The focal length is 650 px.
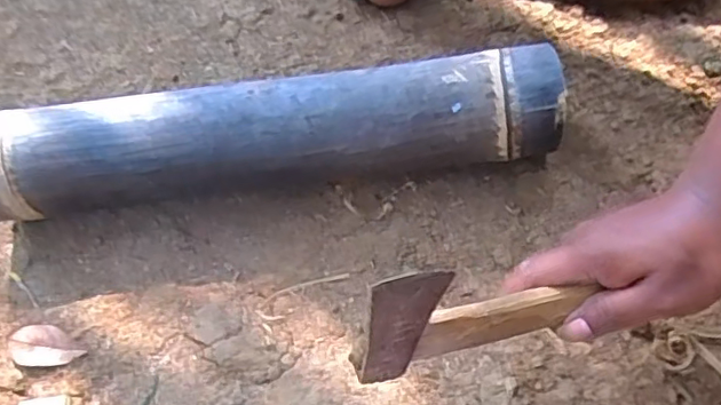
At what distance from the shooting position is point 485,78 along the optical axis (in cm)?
50.3

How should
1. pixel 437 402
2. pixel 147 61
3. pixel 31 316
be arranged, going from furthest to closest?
pixel 147 61 > pixel 31 316 > pixel 437 402

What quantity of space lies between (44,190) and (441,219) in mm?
321

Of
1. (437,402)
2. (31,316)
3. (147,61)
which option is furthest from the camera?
(147,61)

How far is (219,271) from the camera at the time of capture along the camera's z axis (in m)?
0.543

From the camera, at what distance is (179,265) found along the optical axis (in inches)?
21.46

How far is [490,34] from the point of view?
2.138 feet

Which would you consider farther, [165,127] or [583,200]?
[583,200]

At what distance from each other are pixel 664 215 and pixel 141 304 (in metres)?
0.393

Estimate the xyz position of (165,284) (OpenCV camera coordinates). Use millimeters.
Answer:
(-161, 67, 537)

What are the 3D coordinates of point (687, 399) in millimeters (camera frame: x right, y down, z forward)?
(240, 145, 478)

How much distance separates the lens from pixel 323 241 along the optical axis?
550mm

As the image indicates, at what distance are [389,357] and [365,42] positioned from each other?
38.4 cm

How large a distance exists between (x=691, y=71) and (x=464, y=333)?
39.2 centimetres

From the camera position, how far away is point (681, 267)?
366 mm

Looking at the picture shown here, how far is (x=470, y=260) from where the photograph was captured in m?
0.537

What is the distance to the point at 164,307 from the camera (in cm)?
52.7

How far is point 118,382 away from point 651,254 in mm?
392

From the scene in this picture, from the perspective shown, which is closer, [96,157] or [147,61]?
[96,157]

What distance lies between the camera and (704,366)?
0.483m

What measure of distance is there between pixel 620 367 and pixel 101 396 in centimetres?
39.5

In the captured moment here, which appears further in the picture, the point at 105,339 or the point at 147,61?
the point at 147,61

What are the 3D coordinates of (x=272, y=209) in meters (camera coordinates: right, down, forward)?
(-0.077, 0.007, 0.572)
